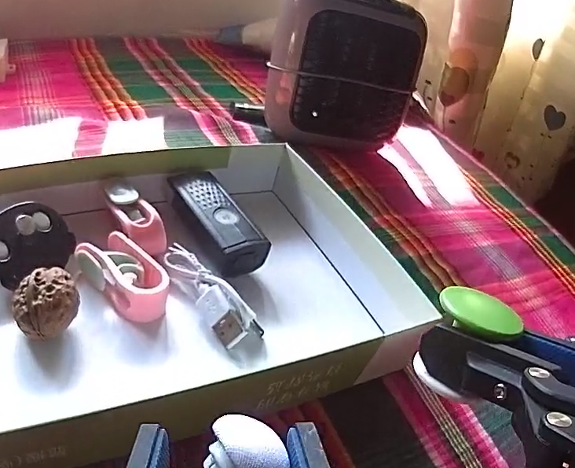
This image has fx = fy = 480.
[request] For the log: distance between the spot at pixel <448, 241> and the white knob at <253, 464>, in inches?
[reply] 10.5 inches or so.
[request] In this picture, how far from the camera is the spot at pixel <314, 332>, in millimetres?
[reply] Looks like 226 millimetres.
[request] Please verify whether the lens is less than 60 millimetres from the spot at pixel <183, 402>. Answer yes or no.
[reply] No.
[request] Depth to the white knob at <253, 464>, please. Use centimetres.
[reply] 10.0 centimetres, roughly.
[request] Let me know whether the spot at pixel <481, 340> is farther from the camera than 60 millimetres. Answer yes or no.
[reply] Yes.
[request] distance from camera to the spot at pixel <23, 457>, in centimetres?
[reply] Roughly 12.0 centimetres.
